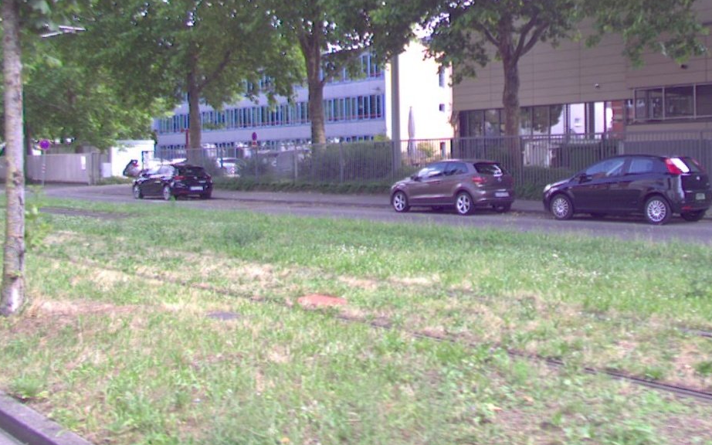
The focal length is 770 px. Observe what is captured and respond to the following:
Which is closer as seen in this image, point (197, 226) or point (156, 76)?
point (197, 226)

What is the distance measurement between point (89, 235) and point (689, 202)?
39.1ft

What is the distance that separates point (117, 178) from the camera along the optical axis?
51.5 metres

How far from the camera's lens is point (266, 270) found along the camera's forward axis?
33.9 ft

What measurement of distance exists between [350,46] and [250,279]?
23798 millimetres

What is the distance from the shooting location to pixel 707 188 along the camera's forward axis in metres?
15.3

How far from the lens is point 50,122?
58149 millimetres

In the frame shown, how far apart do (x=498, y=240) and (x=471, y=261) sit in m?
2.78

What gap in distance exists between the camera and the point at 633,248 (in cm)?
1094

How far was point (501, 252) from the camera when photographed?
11.4 metres

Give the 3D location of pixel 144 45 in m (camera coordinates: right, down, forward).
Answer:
(-10.14, -8.42, 38.92)

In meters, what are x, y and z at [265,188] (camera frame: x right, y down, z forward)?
(-3.87, -1.47, 34.84)

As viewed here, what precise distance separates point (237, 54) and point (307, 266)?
31383mm

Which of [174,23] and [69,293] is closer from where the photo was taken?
[69,293]

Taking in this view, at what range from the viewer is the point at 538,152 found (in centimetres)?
2725

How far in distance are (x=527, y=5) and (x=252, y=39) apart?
17.3 m

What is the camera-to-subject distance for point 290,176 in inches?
1392

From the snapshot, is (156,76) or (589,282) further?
(156,76)

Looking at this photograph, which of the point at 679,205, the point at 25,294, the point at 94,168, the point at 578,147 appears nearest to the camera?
the point at 25,294

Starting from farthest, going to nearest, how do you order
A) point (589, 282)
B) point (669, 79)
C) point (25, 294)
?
point (669, 79) > point (25, 294) > point (589, 282)

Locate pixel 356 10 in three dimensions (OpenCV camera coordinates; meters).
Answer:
(0.03, -6.27, 23.30)

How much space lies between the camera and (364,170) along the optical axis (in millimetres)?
31178

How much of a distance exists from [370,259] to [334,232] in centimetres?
497
